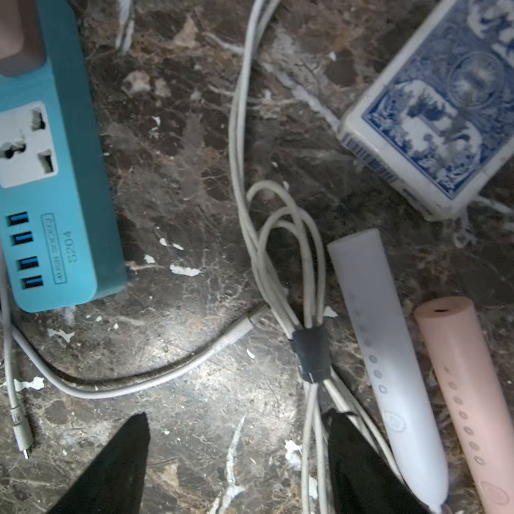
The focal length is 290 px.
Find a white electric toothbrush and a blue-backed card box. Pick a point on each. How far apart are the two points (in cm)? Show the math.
White electric toothbrush: pixel (378, 339), depth ≈ 13.9 cm
Blue-backed card box: pixel (472, 102), depth ≈ 12.6 cm
Offset in the image plane ≈ 10.6 cm
Depth offset = 13.9 - 12.6 = 1.3 cm
Total distance = √(offset in the image plane² + depth offset²) = √(10.6² + 1.3²) = 10.7 cm
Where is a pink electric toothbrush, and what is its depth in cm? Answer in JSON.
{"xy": [463, 401], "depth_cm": 13.8}
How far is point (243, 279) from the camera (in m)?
0.17
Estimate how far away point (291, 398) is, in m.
0.17
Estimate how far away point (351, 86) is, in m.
0.15
